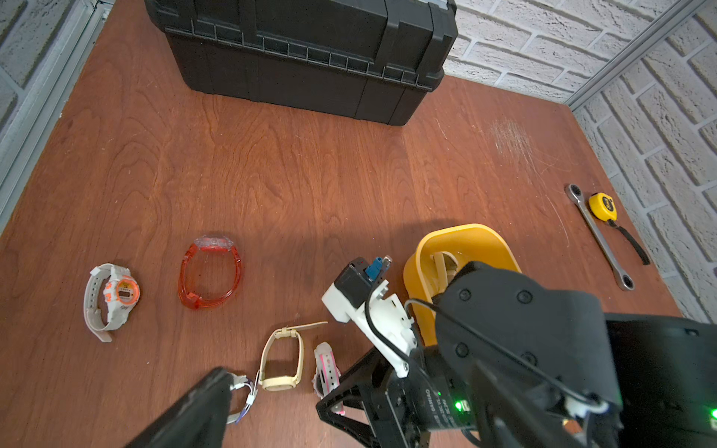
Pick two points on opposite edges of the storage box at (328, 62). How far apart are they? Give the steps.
Actual size: about 38.8 cm
Edges: (177, 62), (443, 62)
Size in pixels = 443 - 177 = 266 px
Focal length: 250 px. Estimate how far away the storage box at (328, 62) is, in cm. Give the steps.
Distance = focal length * actual size / size in pixels = 250 * 38.8 / 266 = 36.5 cm
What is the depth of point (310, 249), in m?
0.350
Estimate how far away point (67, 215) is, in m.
0.287
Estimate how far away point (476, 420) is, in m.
0.090
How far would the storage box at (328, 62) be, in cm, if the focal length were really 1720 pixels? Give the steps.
Distance = focal length * actual size / size in pixels = 1720 * 38.8 / 266 = 250.9 cm
